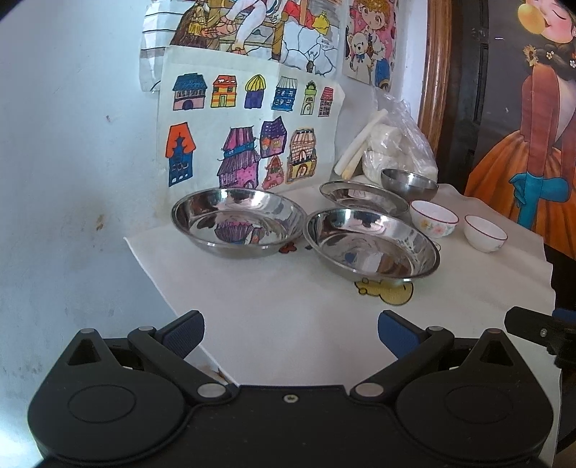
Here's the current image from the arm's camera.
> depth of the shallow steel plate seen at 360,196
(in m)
about 0.501 meters
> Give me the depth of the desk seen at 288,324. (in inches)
about 8.6 inches
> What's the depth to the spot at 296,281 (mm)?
about 270 millimeters
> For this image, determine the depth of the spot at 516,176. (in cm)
about 68.7 centimeters
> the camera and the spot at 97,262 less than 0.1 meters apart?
no
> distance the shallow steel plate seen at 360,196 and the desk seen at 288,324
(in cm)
about 35.4 centimeters
